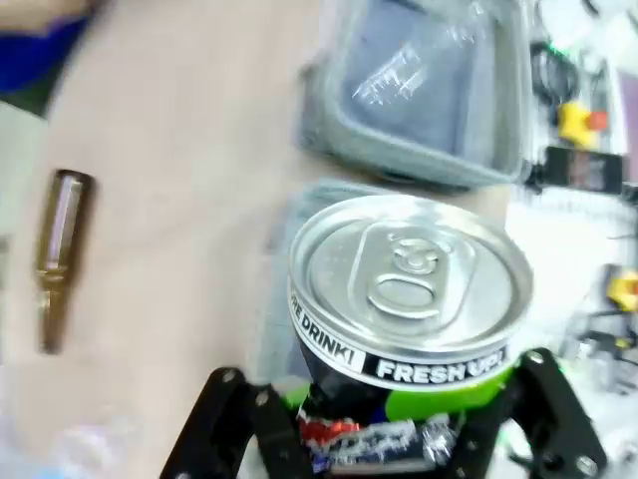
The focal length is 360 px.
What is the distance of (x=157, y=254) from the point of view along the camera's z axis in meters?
0.352

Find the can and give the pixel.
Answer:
(409, 283)

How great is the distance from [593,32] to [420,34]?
1.645 feet

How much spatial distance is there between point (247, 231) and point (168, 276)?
0.096 metres

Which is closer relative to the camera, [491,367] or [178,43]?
[491,367]

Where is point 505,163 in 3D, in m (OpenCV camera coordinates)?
(0.204, -0.089, 0.352)

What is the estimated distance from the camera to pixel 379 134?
0.937 feet

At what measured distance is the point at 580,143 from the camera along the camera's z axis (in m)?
0.558

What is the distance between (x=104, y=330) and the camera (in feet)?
1.110

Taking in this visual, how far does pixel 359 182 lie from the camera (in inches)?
15.28

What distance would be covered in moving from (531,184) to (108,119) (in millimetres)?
669

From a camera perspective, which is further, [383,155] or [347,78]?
[347,78]

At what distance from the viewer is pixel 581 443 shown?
6.3 cm

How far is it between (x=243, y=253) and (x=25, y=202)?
28.2 centimetres

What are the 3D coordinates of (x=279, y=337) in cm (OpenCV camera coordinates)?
(-4.0, 9.3, 35.3)

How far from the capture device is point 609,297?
0.593 metres

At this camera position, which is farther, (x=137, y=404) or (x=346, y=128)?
(x=137, y=404)

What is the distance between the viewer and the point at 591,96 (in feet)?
1.982
